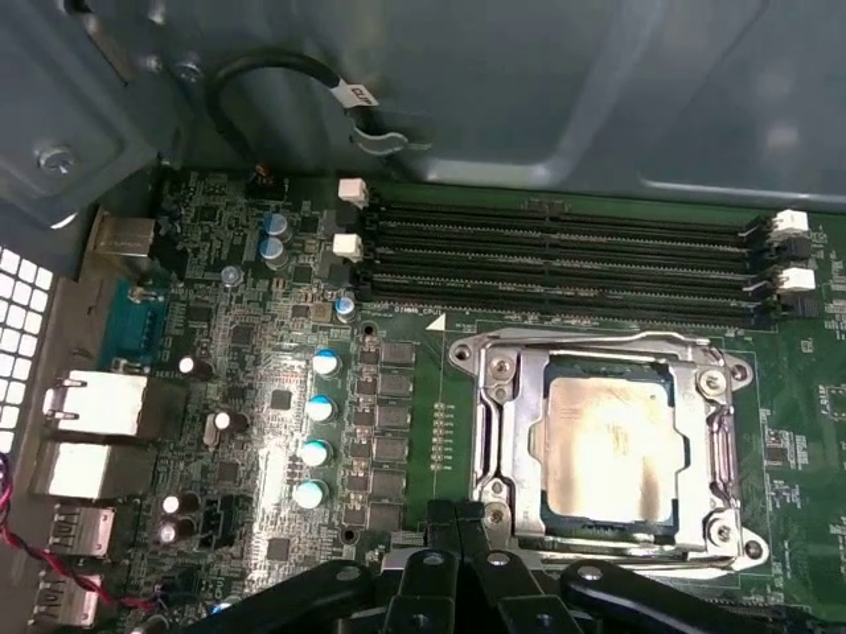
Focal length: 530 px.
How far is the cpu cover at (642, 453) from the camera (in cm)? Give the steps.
Real size ≈ 8.3 cm
Endpoints: (473, 453), (735, 453)
Size in the image = 735 − 473 = 262 px
Distance = focal length × real size ÷ size in the image = 530 × 8.3 ÷ 262 = 16.8 cm
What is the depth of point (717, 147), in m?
0.16
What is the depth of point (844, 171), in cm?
17.1
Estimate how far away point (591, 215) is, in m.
0.19
